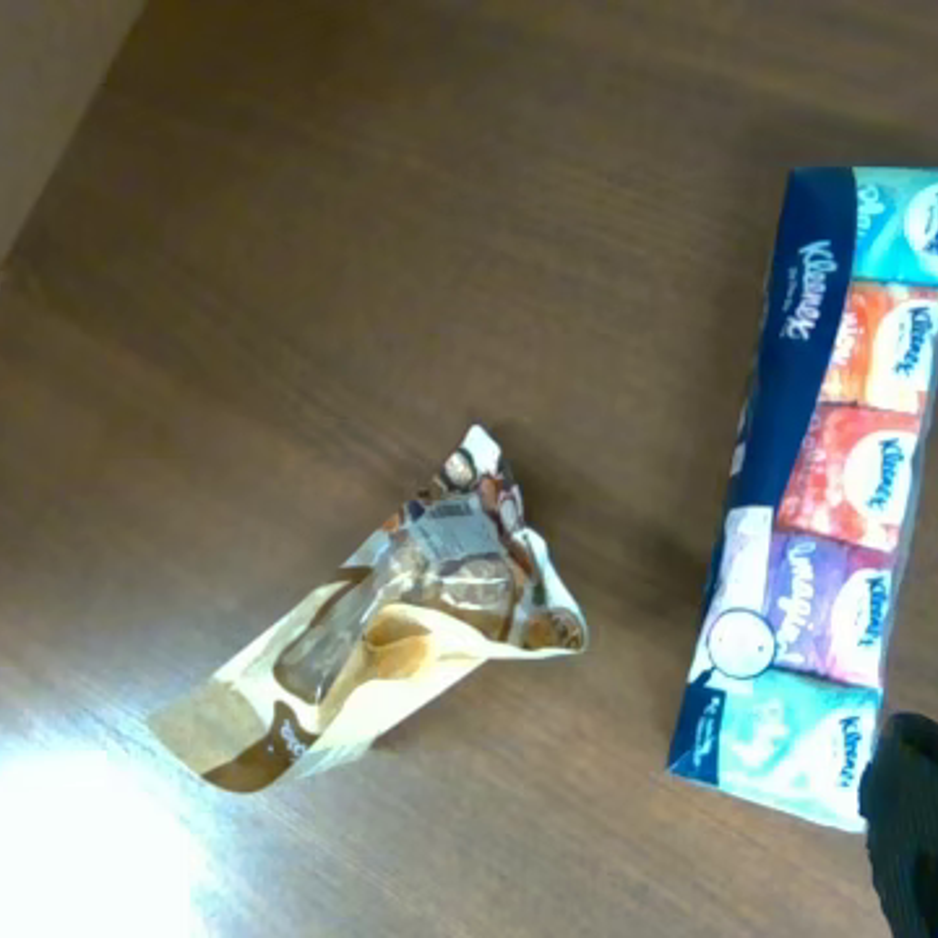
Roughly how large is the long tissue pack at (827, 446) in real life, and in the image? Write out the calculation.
Physical span: about 26.2 cm
Opposite edges: (764, 804), (877, 170)
Span in the image = sqrt((877 - 764)^2 + (804 - 170)^2) = 644 px
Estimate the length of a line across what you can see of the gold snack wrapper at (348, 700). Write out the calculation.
Physical span: about 17.6 cm
Opposite edges: (248, 791), (534, 533)
Span in the image = sqrt((534 - 248)^2 + (791 - 533)^2) = 385 px
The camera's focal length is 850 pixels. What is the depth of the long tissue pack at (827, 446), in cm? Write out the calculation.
Distance from the camera = focal length * physical span / span in the image = 850 * 26.2 / 644 = 34.6 cm
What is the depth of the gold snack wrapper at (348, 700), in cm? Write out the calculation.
Distance from the camera = focal length * physical span / span in the image = 850 * 17.6 / 385 = 38.9 cm
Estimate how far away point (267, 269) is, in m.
0.507
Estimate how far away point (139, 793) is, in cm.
46.6
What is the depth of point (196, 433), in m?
0.498
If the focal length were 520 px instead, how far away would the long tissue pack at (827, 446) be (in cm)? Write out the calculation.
Distance from the camera = focal length * physical span / span in the image = 520 * 26.2 / 644 = 21.2 cm
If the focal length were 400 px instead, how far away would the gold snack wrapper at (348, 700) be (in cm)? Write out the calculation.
Distance from the camera = focal length * physical span / span in the image = 400 * 17.6 / 385 = 18.3 cm
